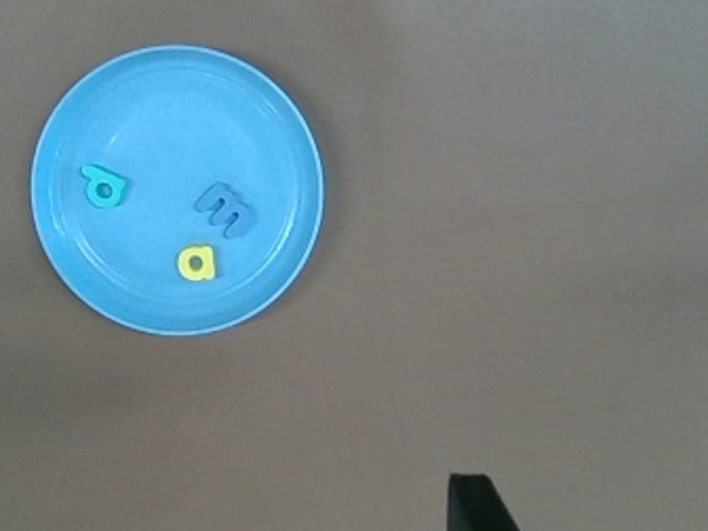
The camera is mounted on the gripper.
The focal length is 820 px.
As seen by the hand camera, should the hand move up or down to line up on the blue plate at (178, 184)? Up, in the camera frame.
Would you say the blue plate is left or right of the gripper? Left, I think.
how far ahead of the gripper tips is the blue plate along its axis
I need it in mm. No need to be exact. 413 mm forward.
